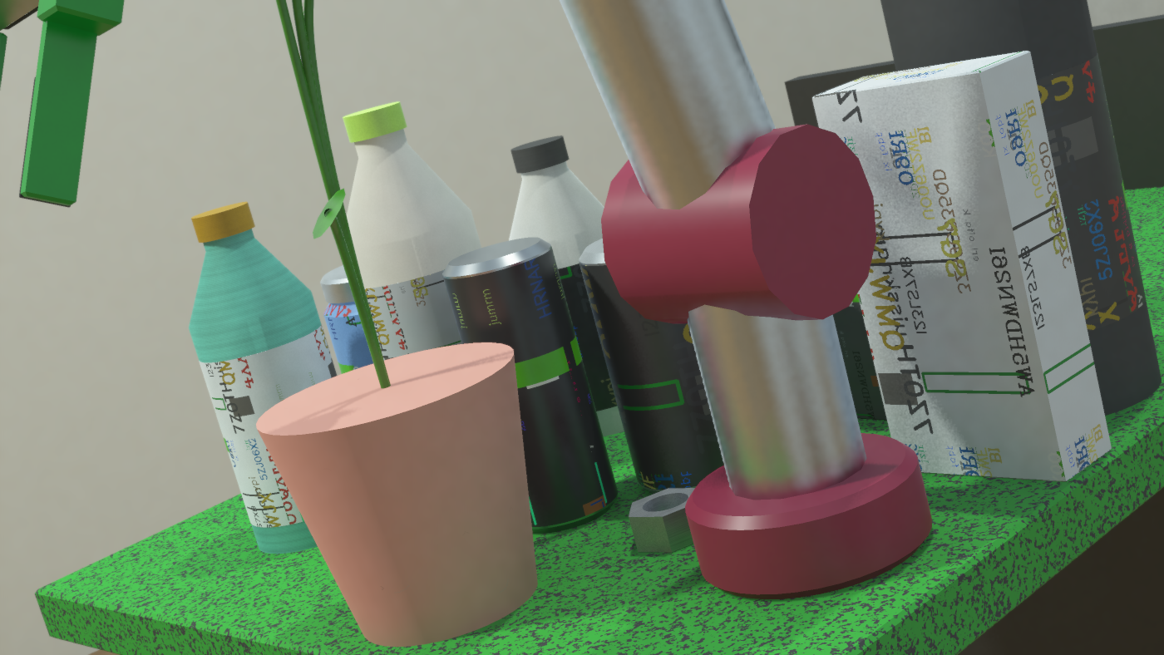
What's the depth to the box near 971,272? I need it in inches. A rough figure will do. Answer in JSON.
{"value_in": 27}
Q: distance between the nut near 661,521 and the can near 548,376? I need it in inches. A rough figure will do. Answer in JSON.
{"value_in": 4}
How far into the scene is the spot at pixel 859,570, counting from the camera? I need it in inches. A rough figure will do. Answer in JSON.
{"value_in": 25}
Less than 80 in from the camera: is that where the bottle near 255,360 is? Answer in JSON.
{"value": true}
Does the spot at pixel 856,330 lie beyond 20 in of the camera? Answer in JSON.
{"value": true}
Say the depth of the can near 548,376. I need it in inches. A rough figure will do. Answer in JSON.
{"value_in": 31}
